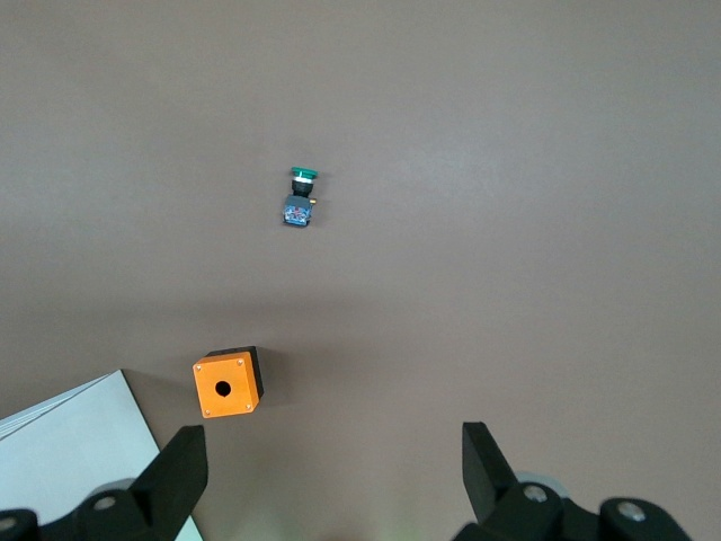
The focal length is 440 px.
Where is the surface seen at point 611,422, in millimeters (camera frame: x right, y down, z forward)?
(376, 227, 656)

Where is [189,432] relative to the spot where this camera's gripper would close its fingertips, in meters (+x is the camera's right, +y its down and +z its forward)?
(-0.046, -0.007, -0.022)

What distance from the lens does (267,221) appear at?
631 mm

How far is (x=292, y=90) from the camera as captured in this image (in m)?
0.607

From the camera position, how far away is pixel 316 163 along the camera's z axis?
2.032 feet

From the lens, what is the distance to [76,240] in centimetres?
64.0

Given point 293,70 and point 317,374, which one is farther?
point 317,374

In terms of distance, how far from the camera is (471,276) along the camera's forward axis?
2.079 feet

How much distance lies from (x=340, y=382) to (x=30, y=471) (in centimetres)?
37.7

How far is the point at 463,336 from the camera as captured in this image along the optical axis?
25.40 inches

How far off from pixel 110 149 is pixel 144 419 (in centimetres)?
40.9

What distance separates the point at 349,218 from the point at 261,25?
291 millimetres

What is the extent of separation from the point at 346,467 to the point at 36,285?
545 millimetres

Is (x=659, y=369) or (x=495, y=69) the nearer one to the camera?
(x=495, y=69)

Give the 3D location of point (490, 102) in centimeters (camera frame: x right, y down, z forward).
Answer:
(17.7, -23.7, 60.3)

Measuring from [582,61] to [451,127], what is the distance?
20.0cm

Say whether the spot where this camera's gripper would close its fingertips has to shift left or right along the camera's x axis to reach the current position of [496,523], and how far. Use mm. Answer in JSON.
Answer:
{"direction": "right", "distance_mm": 40}

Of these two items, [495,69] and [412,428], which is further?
[412,428]

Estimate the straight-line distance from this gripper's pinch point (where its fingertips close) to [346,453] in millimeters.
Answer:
555

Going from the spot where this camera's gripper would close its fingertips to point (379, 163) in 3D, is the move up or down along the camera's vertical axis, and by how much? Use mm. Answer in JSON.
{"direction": "up", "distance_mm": 213}

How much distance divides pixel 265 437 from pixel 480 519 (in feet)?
1.978

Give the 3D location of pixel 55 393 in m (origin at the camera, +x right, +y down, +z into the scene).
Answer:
(-0.475, 0.188, 0.667)

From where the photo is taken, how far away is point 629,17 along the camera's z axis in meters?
0.584

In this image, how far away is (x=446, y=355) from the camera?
2.130 ft

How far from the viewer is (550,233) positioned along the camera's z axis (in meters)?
0.623
